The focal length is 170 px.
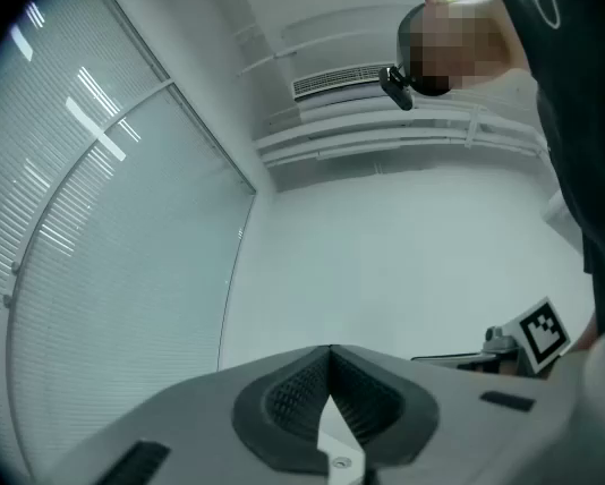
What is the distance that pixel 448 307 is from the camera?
0.81m

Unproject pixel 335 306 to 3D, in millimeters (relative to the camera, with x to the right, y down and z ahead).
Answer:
(224, 440, 1102)

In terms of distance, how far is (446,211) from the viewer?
1109 millimetres

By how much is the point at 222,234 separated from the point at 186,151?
58.4cm

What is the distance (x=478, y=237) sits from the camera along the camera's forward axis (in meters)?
0.91

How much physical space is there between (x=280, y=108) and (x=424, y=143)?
1510 mm

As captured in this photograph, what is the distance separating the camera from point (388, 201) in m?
1.35

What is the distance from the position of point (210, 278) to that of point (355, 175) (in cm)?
155.3

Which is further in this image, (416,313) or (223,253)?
(223,253)

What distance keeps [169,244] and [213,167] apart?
0.63m

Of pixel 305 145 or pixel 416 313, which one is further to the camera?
pixel 305 145

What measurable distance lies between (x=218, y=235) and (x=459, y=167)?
2.26 m

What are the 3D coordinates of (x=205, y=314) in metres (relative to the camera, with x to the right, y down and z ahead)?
(-0.599, 0.423, 0.931)

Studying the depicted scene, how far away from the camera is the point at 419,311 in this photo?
881 mm

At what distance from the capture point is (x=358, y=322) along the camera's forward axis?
3.270ft

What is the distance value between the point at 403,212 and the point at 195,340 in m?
1.71

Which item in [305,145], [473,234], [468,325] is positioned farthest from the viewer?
[305,145]

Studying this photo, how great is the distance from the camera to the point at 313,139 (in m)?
1.46

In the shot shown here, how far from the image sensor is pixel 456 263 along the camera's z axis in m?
0.91

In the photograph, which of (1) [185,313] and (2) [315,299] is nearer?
(1) [185,313]

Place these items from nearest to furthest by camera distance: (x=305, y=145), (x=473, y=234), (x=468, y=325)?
(x=468, y=325) < (x=473, y=234) < (x=305, y=145)

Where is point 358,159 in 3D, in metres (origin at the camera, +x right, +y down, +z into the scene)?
(0.593, -0.928, 1.730)

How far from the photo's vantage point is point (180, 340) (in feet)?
2.43
